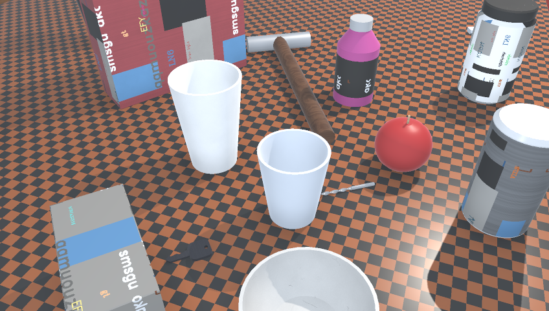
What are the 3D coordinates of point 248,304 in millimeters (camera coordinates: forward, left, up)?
(363, 21, -121)

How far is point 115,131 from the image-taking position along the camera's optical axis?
599 mm

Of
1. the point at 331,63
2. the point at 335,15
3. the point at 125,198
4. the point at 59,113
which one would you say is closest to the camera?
the point at 125,198

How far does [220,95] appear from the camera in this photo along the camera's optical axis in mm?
456

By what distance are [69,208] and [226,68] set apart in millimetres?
227

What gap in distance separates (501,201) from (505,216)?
0.69 inches

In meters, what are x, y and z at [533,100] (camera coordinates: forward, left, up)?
(0.654, -0.378, 0.081)

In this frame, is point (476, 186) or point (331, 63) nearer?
point (476, 186)

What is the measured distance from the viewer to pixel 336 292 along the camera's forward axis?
0.388m

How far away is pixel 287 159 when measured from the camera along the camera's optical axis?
47.1 centimetres

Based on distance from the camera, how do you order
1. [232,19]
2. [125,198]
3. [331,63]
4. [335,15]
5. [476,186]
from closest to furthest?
1. [125,198]
2. [476,186]
3. [232,19]
4. [331,63]
5. [335,15]

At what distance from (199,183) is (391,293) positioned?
9.52 inches

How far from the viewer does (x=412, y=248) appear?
0.441m

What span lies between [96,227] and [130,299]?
0.260 ft

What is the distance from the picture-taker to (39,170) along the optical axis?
53.8 centimetres

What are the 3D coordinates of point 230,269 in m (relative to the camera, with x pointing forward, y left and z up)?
(0.423, 0.041, -0.107)

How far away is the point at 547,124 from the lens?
1.288 ft

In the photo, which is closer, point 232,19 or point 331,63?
point 232,19

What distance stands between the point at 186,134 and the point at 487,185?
31.5cm

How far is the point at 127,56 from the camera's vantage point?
0.606m

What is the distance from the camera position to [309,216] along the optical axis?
0.456 m

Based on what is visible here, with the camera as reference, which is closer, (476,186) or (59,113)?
(476,186)

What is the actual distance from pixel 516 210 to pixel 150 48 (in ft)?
1.604
